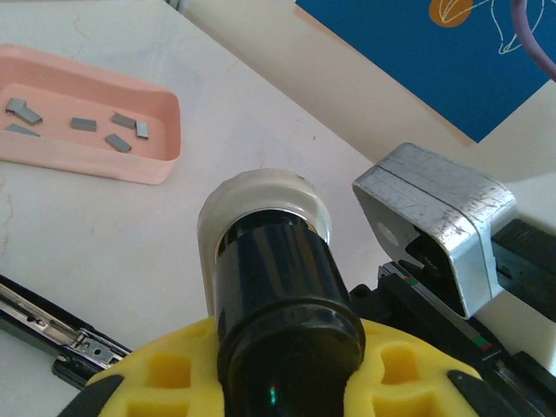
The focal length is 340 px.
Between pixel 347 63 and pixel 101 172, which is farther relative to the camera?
pixel 347 63

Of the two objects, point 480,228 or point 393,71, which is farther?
point 393,71

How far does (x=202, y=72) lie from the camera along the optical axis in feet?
1.85

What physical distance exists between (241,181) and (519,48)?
1.991 feet

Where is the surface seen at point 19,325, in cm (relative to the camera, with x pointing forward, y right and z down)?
(21.5, -16.5, 7.5)

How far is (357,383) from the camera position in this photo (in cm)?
6.8

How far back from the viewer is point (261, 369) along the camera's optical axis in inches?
2.59

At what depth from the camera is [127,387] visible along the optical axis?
0.06 m

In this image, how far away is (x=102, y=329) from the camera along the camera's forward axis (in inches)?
10.15

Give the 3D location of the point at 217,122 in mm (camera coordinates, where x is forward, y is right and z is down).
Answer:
(496, -88, -125)

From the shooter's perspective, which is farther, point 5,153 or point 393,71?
point 393,71

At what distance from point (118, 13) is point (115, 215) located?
41.5 cm

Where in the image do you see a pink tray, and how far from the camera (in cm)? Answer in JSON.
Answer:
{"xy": [130, 169], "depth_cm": 33.7}

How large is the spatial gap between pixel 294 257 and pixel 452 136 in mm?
635

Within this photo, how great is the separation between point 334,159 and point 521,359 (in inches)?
19.58

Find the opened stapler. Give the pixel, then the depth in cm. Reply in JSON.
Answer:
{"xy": [52, 333], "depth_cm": 22.0}

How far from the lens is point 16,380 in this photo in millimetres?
217

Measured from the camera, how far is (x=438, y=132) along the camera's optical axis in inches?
24.42

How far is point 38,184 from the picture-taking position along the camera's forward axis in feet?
1.01
